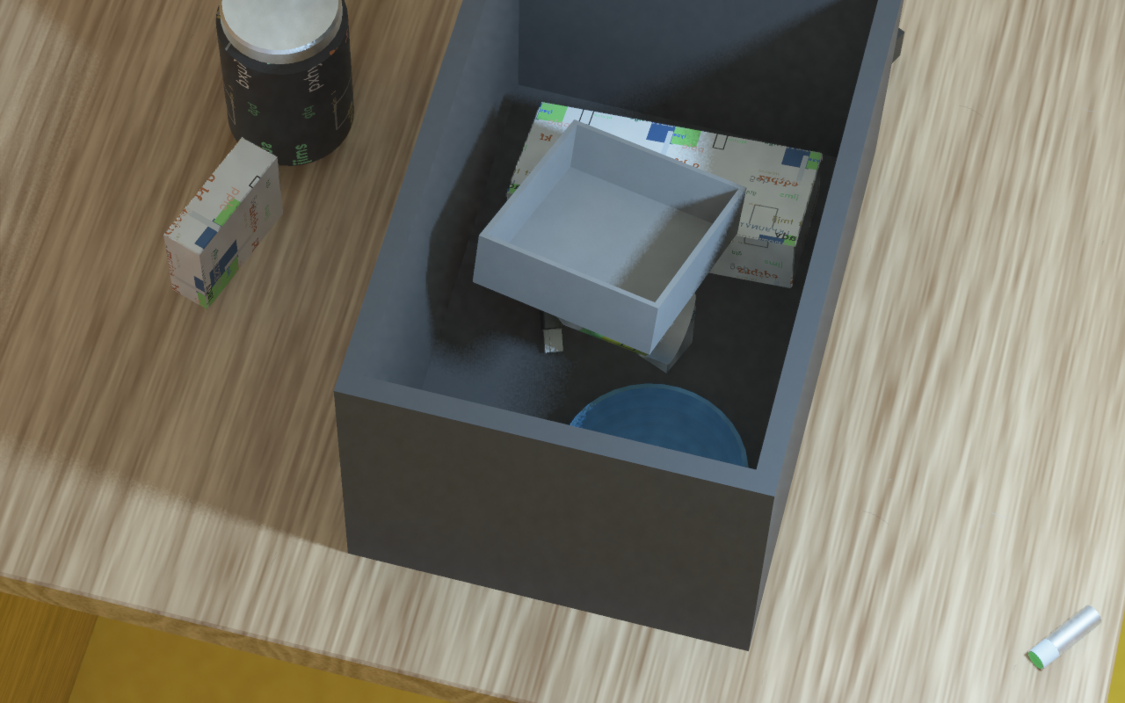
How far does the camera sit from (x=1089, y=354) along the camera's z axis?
7.302 feet

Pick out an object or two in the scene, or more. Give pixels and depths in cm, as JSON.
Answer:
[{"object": "plug", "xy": [551, 332], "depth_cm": 220.8}, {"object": "box", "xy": [224, 223], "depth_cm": 217.8}]

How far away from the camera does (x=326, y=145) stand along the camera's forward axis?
2.270m

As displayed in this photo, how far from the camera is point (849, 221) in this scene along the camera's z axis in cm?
210.2

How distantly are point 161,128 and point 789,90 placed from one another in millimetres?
425

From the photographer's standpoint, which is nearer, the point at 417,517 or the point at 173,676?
the point at 417,517

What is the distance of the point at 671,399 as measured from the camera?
217.0cm

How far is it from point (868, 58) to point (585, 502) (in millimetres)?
326

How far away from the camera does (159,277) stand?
7.351 feet

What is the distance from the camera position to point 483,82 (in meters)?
2.155

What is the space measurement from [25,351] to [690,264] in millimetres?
459

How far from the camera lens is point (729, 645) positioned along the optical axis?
2.120m

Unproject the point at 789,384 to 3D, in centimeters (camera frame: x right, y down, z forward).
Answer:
(13.1, 1.9, 196.2)

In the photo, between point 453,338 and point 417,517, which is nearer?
point 417,517

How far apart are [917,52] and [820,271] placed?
385mm

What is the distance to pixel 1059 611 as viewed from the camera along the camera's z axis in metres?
2.137

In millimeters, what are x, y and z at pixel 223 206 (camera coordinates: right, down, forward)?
(-217, -93, 2183)
